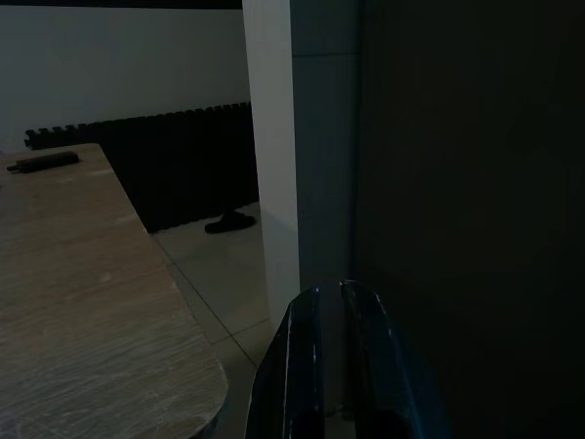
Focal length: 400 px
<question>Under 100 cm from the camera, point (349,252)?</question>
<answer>Yes.</answer>
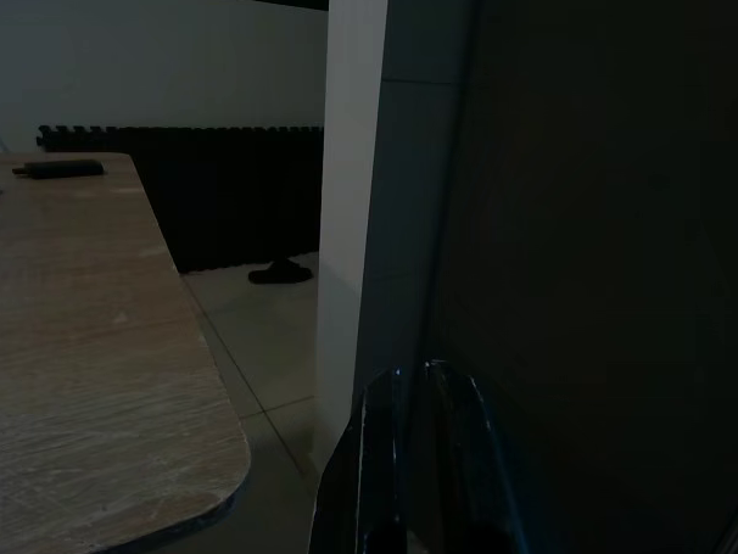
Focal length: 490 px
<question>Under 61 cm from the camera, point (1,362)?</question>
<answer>Yes.</answer>
